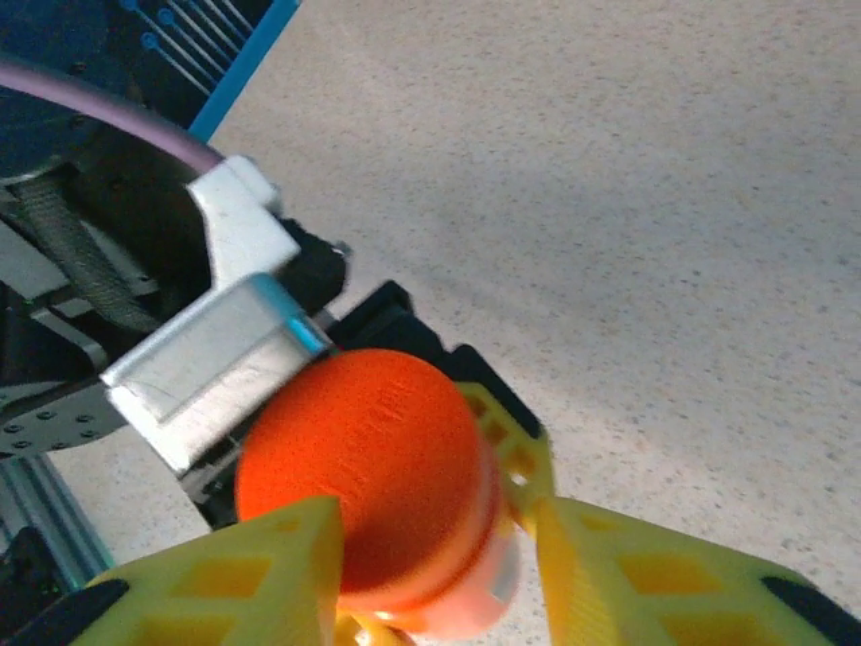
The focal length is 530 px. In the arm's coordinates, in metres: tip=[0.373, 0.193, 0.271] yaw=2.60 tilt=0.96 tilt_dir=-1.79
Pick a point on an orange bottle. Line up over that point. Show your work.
Orange bottle: pixel (371, 429)
Going straight down, the gripper lands at: (440, 524)
Gap right in the image: about -0.013 m
Gap up in the image: about 0.017 m
Image right, in the arm's axes = (cos(yaw), sin(yaw)) = (cos(2.60), sin(2.60)) = (-0.857, 0.516)
Image up, in the arm's axes = (-sin(yaw), cos(yaw)) = (-0.516, -0.857)
Move = gap right * image right + gap up * image up = -0.013 * (-0.857, 0.516) + 0.017 * (-0.516, -0.857) = (0.002, -0.021) m
Goal = tip + move = (0.373, 0.193) + (0.002, -0.021) = (0.375, 0.172) m
Distance to move = sqrt(0.002^2 + (-0.021)^2) = 0.021 m
Lined up to begin with (within 0.02 m)? 0.021 >= 0.02, so no
